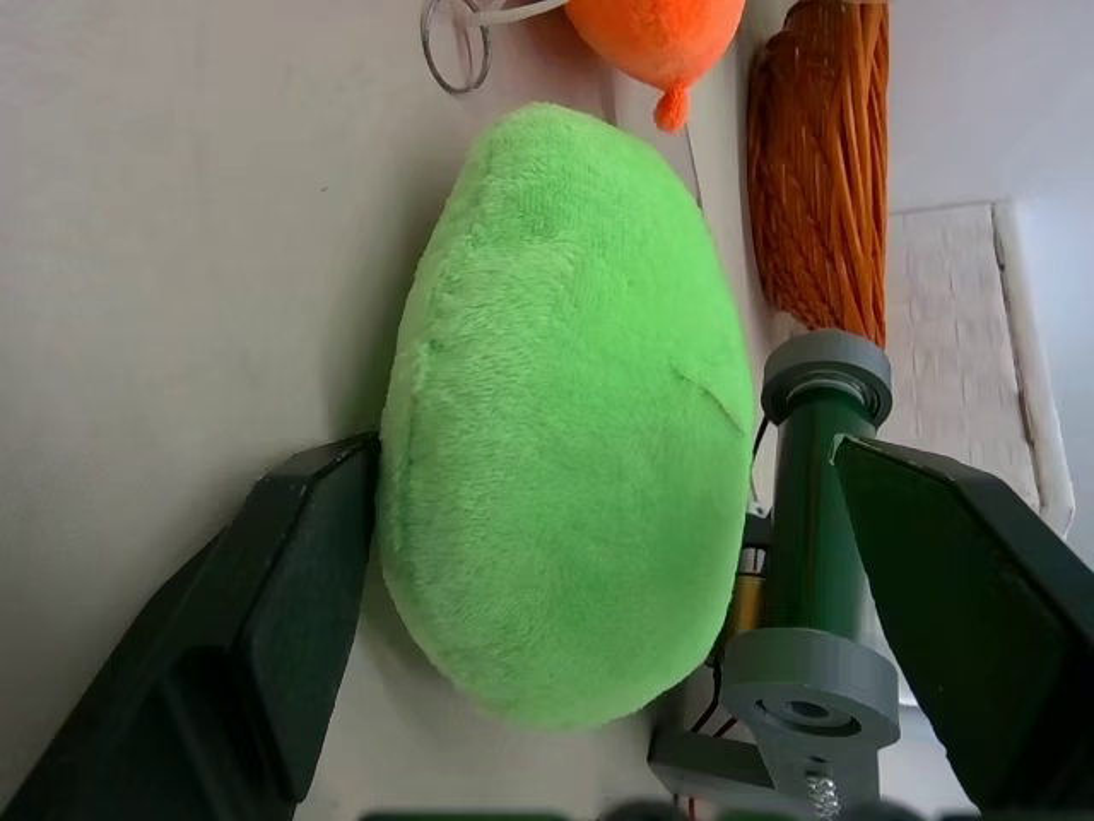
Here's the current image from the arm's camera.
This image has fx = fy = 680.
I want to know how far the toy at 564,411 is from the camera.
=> 9.4 cm
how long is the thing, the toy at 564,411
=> 9.7 cm
